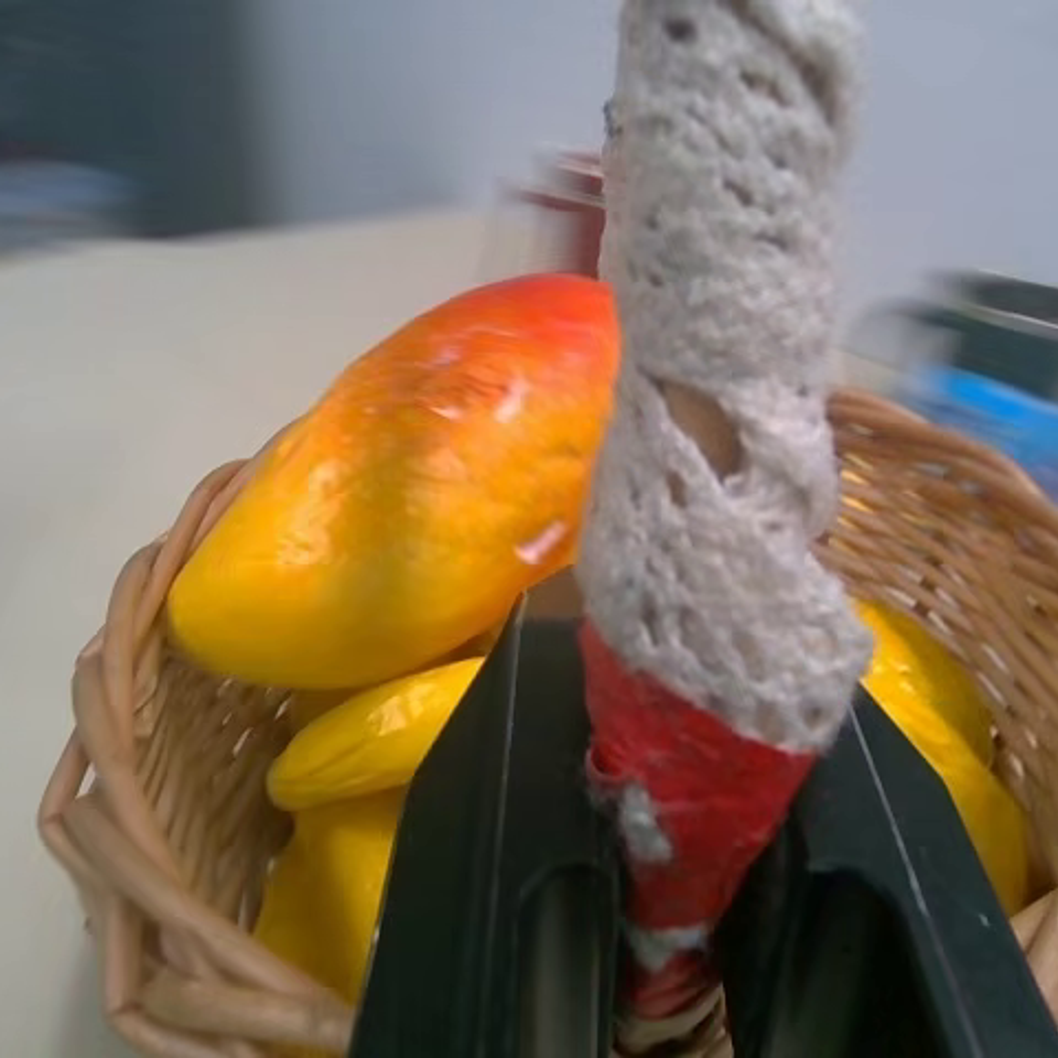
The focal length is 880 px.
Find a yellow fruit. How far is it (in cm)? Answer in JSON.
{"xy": [366, 743], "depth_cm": 13.9}
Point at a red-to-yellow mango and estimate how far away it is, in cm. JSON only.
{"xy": [386, 530], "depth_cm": 14.3}
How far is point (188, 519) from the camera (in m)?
0.158
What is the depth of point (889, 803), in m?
0.062
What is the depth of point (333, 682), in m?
0.150
